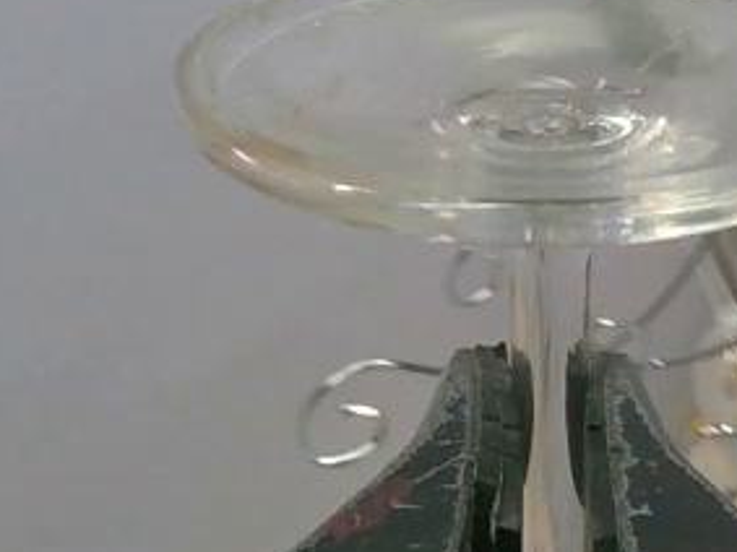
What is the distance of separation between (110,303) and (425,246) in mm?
213

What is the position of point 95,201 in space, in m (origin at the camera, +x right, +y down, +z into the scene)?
(-0.148, -0.043, 0.668)

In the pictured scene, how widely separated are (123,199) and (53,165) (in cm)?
4.3

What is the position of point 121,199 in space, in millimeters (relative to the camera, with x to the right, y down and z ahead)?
(-136, -45, 676)

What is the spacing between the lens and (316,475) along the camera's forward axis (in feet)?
2.52

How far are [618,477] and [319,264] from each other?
650 mm

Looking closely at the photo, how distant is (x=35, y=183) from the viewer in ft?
2.14

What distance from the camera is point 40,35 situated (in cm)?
64.0

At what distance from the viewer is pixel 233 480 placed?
0.74 m

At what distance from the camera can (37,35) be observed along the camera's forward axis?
0.64 meters

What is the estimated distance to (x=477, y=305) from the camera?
809 mm

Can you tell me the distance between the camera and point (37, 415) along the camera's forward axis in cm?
67.1

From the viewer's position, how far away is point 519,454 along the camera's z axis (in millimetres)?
106

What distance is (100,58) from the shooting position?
2.156ft

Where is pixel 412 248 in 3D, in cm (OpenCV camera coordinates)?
(3.3, -1.9, 77.8)

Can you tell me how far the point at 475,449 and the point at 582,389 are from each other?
0.91 inches
